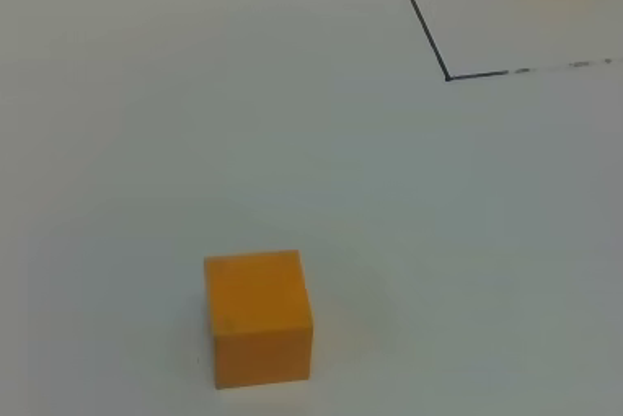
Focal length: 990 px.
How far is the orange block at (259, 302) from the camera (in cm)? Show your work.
Real span ~ 5.3 cm
Opposite edges: (255, 255), (266, 382)
Span in pixels = sqrt((266 - 255)**2 + (382 - 255)**2) = 127 px
Depth = focal length * real span / span in pixels = 990 * 5.3 / 127 = 41.3 cm
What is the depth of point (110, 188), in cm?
47.9
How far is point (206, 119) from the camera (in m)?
0.508
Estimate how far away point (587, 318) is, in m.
0.440
